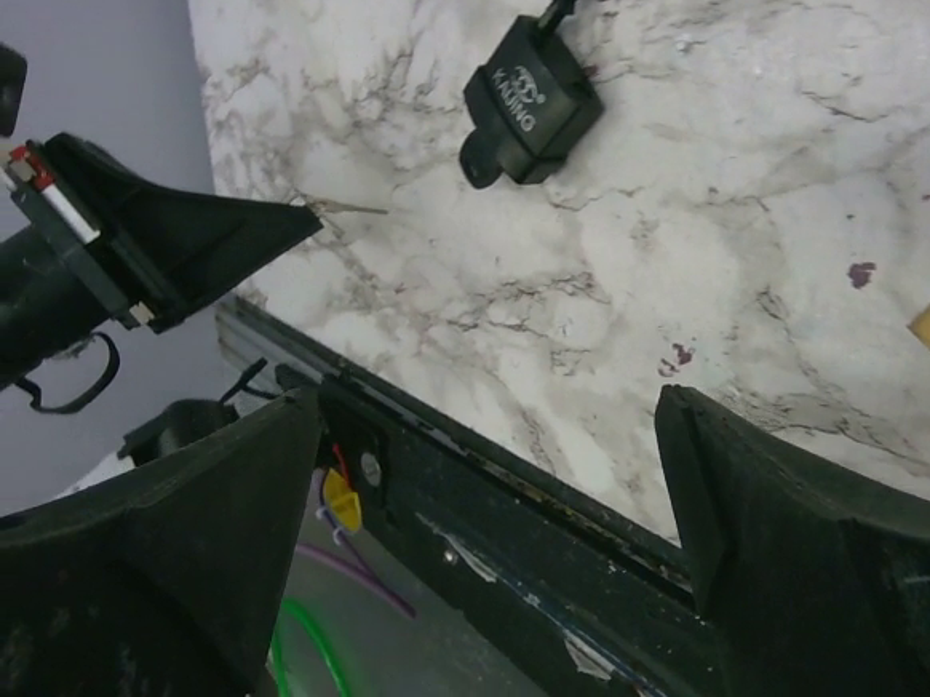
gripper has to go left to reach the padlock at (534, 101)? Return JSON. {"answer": false}
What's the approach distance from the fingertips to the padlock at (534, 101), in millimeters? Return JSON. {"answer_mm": 155}
